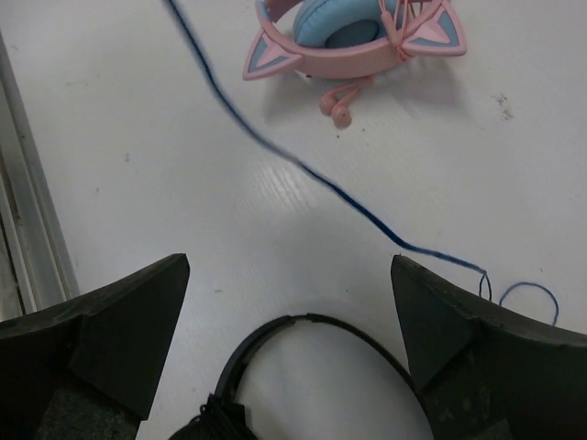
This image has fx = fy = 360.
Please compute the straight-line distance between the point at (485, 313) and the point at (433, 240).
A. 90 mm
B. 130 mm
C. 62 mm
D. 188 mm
D
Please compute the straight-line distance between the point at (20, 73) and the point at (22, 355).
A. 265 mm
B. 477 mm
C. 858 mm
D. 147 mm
B
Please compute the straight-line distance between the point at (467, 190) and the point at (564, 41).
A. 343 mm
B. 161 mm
B
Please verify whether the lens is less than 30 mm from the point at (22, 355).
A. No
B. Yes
A
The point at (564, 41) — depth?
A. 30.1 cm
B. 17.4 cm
A
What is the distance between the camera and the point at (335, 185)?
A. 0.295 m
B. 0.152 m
A
